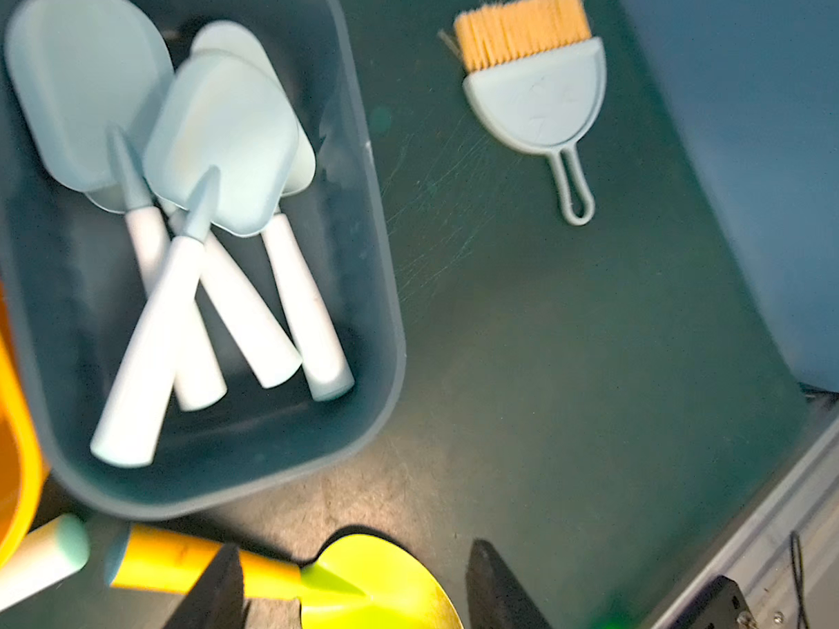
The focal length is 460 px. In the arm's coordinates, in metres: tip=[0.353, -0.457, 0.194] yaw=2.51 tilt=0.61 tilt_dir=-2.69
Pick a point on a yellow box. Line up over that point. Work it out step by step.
Yellow box: at (18, 427)
Where the gripper would land: (259, 391)
Gap right in the image ≈ -0.096 m
Gap up in the image ≈ 0.003 m
Image right, in the arm's axes = (cos(yaw), sin(yaw)) = (cos(2.51), sin(2.51)) = (-0.807, 0.590)
Image up, in the arm's axes = (-sin(yaw), cos(yaw)) = (-0.590, -0.807)
Move = gap right × image right + gap up × image up = -0.096 × (-0.807, 0.590) + 0.003 × (-0.590, -0.807) = (0.076, -0.059) m
Target = tip + move = (0.353, -0.457) + (0.076, -0.059) = (0.429, -0.516) m
Length of the move = √(0.076² + (-0.059)²) = 0.096 m
Lined up to begin with (within 0.02 m)? 0.096 ≥ 0.02, so no
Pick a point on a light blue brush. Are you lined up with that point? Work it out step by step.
Light blue brush: at (536, 103)
Where the gripper would land: (259, 391)
Gap right in the image ≈ 0.191 m
Gap up in the image ≈ 0.177 m
Image right, in the arm's axes = (cos(yaw), sin(yaw)) = (cos(2.51), sin(2.51)) = (-0.807, 0.590)
Image up, in the arm's axes = (-sin(yaw), cos(yaw)) = (-0.590, -0.807)
Move = gap right × image right + gap up × image up = 0.191 × (-0.807, 0.590) + 0.177 × (-0.590, -0.807) = (-0.259, -0.030) m
Target = tip + move = (0.353, -0.457) + (-0.259, -0.030) = (0.094, -0.487) m
Length of the move = √((-0.259)² + (-0.030)²) = 0.261 m
Lined up (within 0.02 m)? 0.261 ≥ 0.02, so no
